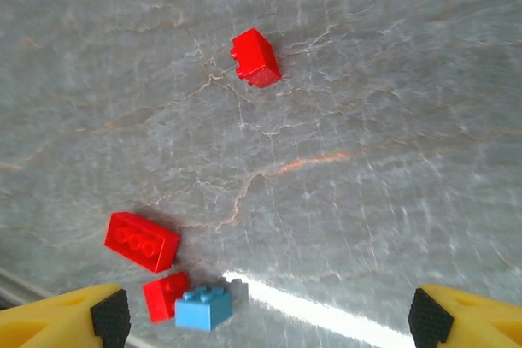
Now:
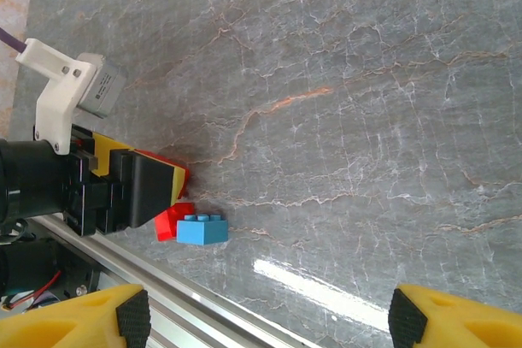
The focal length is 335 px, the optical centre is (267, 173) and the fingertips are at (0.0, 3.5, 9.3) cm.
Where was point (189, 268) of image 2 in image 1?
[185, 345]
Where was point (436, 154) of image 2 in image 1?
[467, 232]
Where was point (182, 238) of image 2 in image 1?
[182, 322]
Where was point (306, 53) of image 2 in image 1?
[316, 113]
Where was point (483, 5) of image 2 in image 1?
[510, 81]
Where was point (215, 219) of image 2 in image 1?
[218, 293]
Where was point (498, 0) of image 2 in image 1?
out of view
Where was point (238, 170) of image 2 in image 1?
[241, 238]
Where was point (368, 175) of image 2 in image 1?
[394, 251]
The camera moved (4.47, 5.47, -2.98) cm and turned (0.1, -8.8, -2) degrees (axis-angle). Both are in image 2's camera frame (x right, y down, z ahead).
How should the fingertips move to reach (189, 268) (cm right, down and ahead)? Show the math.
In image 1: (185, 345)
Lens distortion: small
Without the rotation = (185, 345) rotated by (-0.1, 8.8, 2) degrees = (232, 339)
Parallax in y = 339 - 268 = 71 px
Pixels from centre = 339 - 173 = 166 px
Depth = (focal length * move down - pixels from centre * move ahead) / parallax = (335 * 5.47 - 166 * (-2.98)) / 71 = (1832.45 - (-494.68)) / 71 = 2327.13 / 71 = 32.8 cm
Right of the camera = (x - centre x) * depth / focal length = (189 - 267) * 32.8 / 335 = -7.6 cm
Down from the camera = (y - centre y) * depth / focal length = (268 - 173) * 32.8 / 335 = 9.3 cm
Offset = (right, down, depth) - fingertips = (-7.6, 9.3, 32.8) - (0.0, 3.5, 9.3) = (-7.6, 5.8, 23.5) cm
If I closed now, would that point be between the fingertips? no
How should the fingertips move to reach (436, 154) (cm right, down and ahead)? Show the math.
In image 1: (467, 232)
Lens distortion: small
Without the rotation = (467, 232) rotated by (-0.1, 8.8, 2) degrees = (542, 248)
Parallax in x = 542 - 436 = 106 px
Pixels from centre = 542 - 267 = 275 px
Depth = (focal length * move right - pixels from centre * move ahead) / parallax = (335 * 4.47 - 275 * (-2.98)) / 106 = (1497.45 - (-819.5)) / 106 = 2316.95 / 106 = 21.9 cm
Right of the camera = (x - centre x) * depth / focal length = (436 - 267) * 21.9 / 335 = 11.0 cm
Down from the camera = (y - centre y) * depth / focal length = (154 - 173) * 21.9 / 335 = -1.2 cm
Offset = (right, down, depth) - fingertips = (11.0, -1.2, 21.9) - (0.0, 3.5, 9.3) = (11.0, -4.7, 12.6) cm
If I closed now, would that point be between the fingertips? no
